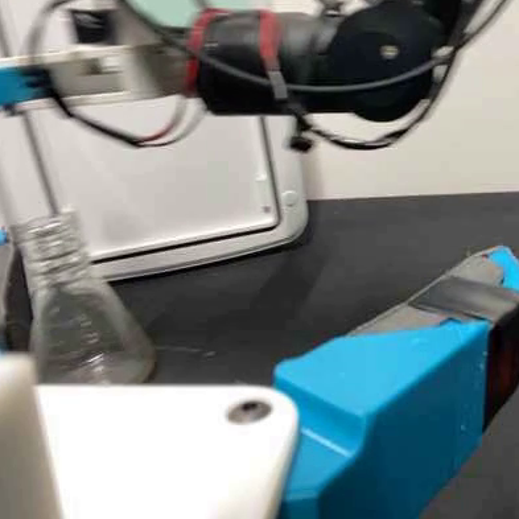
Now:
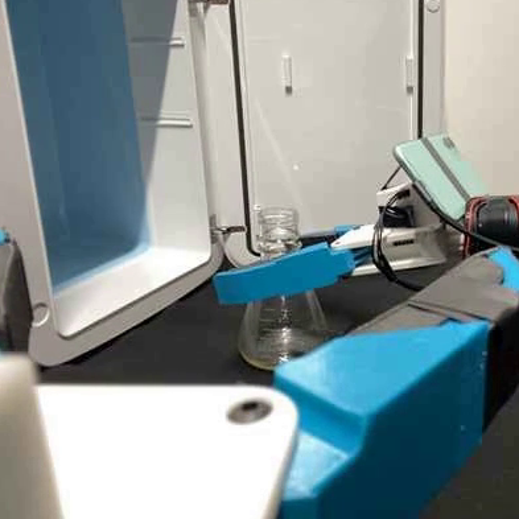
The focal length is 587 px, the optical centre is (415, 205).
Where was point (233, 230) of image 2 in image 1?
hidden
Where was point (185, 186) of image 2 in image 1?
out of view
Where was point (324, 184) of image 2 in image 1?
[151, 166]
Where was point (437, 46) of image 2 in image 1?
out of view
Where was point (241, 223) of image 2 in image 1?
hidden
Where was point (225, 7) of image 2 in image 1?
out of view
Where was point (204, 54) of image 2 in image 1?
out of view
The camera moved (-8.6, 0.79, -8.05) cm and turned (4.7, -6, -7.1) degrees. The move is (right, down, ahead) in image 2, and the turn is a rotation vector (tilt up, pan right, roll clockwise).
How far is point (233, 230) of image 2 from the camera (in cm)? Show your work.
In image 1: hidden, so can't triangulate
Depth by eye ~ 68.2 cm
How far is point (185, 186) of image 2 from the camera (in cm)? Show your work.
In image 1: out of view, so can't triangulate
Depth by eye ~ 66.6 cm
